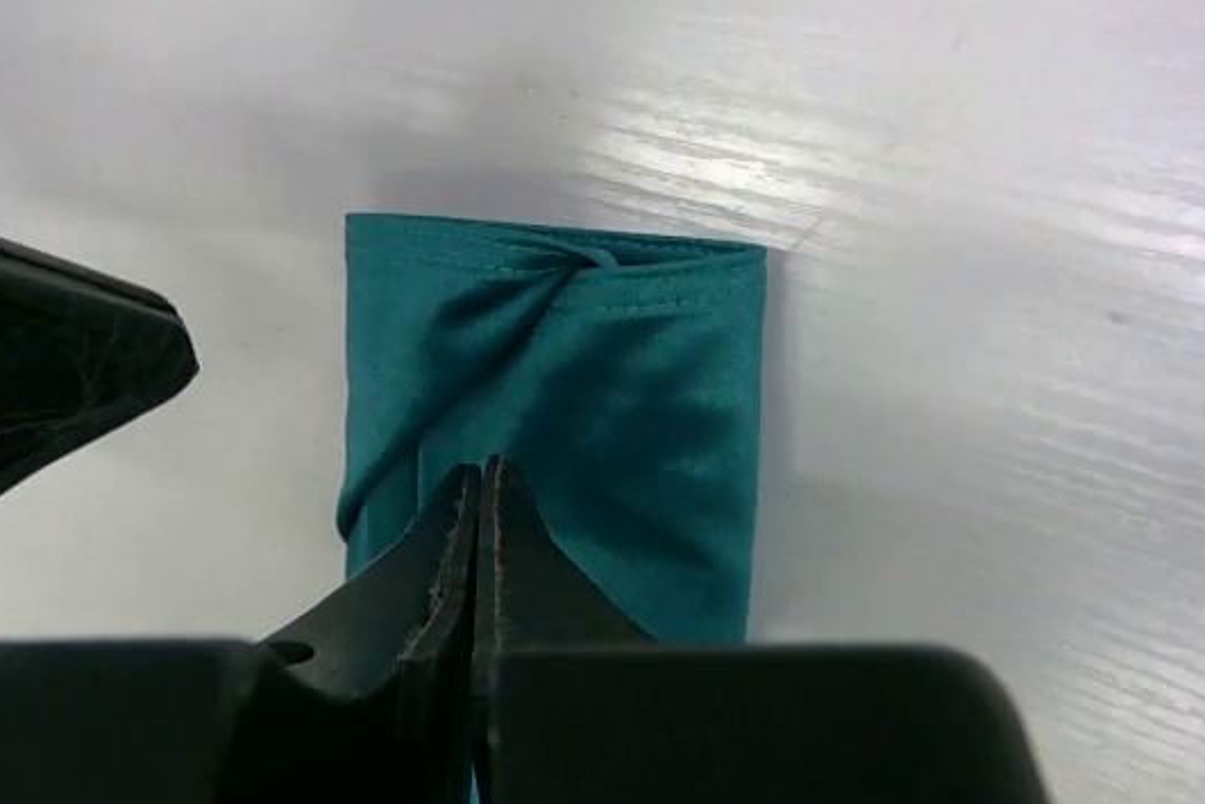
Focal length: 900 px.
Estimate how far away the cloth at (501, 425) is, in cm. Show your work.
Actual size ≈ 8.1 cm
Opposite edges: (347, 414), (757, 444)
Apparent size = √((757 − 347)² + (444 − 414)²) = 411 px
Distance = focal length × actual size ÷ apparent size = 900 × 8.1 ÷ 411 = 17.7 cm
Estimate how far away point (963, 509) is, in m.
0.154
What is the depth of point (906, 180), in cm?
15.1
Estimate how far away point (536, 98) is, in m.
0.177
